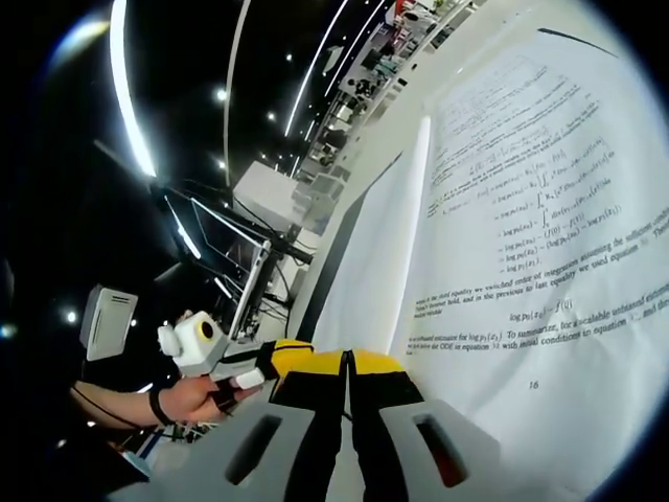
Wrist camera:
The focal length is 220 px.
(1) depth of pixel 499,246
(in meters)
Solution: About 0.078 meters.
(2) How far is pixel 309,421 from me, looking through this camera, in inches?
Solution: About 2.0 inches.
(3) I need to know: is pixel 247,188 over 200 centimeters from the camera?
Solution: Yep.
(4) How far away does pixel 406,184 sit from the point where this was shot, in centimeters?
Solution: About 21.4 centimeters.
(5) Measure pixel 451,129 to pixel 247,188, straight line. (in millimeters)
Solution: About 4887 millimeters.
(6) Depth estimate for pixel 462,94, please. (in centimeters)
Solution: About 16.4 centimeters.
